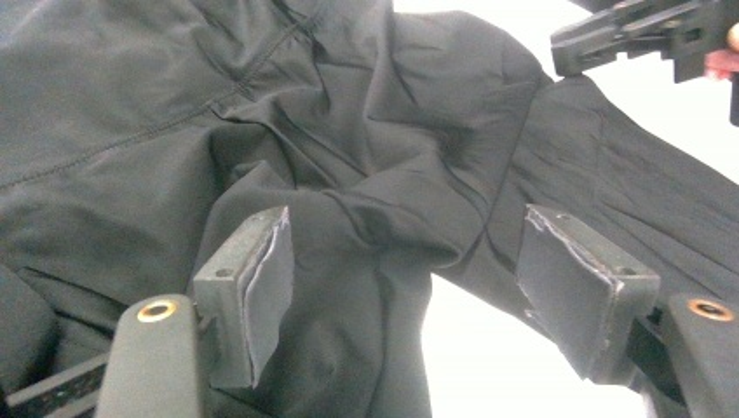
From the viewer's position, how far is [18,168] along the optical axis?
15.9cm

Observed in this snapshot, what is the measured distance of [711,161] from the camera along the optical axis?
27.7 centimetres

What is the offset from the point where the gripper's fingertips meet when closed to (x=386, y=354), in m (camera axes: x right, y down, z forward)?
(-0.003, 0.054, 0.045)

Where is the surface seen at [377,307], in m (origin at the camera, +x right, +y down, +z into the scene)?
(0.003, 0.044, 0.169)

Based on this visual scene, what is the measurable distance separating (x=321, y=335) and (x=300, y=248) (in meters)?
0.040

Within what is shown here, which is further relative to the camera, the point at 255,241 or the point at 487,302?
the point at 487,302

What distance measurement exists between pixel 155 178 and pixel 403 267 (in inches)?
4.78

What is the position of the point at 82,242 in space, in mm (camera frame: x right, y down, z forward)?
(-112, 13, 147)

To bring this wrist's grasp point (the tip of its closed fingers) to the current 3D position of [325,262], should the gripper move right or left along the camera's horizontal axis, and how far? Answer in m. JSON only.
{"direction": "left", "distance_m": 0.030}

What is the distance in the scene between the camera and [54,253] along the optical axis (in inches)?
5.61

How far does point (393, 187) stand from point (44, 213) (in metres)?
0.154

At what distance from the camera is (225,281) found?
6.8cm

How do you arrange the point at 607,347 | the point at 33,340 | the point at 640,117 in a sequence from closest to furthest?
the point at 607,347 < the point at 33,340 < the point at 640,117

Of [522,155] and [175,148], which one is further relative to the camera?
[522,155]

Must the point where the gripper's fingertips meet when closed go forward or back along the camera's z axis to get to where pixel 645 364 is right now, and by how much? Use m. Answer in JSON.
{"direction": "back", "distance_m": 0.050}

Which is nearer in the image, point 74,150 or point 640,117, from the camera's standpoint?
point 74,150

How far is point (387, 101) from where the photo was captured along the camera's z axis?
0.251 metres

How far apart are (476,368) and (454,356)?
0.010 metres

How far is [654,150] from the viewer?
0.258m

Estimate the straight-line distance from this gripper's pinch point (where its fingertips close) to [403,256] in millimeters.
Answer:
76

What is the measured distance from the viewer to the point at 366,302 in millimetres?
169

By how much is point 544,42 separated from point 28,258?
38.1 centimetres

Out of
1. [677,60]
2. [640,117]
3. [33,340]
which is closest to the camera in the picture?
[33,340]

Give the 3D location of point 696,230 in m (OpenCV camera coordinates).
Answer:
(0.199, 0.013, 0.228)

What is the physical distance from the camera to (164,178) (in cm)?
17.1

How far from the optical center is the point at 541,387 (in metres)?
0.155

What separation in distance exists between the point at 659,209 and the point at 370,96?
0.196 m
